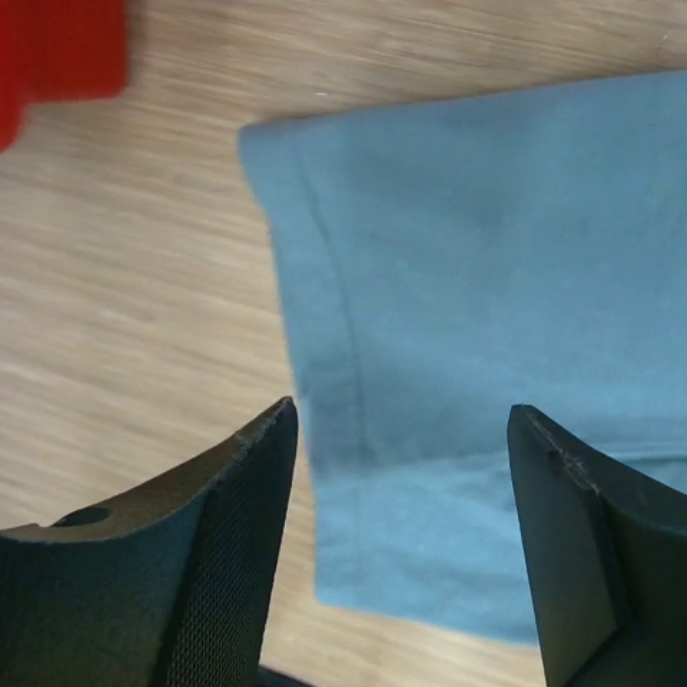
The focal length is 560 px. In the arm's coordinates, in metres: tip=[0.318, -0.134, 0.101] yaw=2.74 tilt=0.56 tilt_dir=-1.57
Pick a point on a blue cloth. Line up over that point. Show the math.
Blue cloth: at (633, 256)
Going straight down, the gripper lands at: (457, 321)
Error right in the picture ≈ 0.062 m
Error up in the picture ≈ 0.030 m
Picture right, in the arm's axes = (cos(yaw), sin(yaw)) = (cos(2.74), sin(2.74)) = (-0.920, 0.391)
Picture up, in the arm's axes = (-sin(yaw), cos(yaw)) = (-0.391, -0.920)
Move = error right × picture right + error up × picture up = 0.062 × (-0.920, 0.391) + 0.030 × (-0.391, -0.920) = (-0.069, -0.003) m
Goal = tip + move = (0.318, -0.134) + (-0.069, -0.003) = (0.249, -0.137) m
Distance to move = √((-0.069)² + (-0.003)²) = 0.069 m
Already lined up (within 0.02 m)? 0.069 ≥ 0.02, so no
